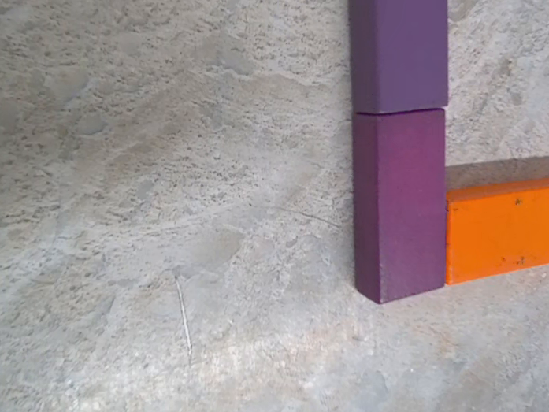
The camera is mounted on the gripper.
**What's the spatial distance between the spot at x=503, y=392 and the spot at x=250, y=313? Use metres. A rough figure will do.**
0.12 m

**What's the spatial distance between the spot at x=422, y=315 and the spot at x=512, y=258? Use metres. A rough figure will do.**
0.04 m

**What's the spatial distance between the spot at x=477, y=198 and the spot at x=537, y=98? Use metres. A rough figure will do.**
0.06 m

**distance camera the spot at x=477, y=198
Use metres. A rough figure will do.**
0.19 m

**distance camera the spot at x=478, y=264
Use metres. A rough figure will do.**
0.19 m

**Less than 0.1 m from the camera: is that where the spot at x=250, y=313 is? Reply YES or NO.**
NO

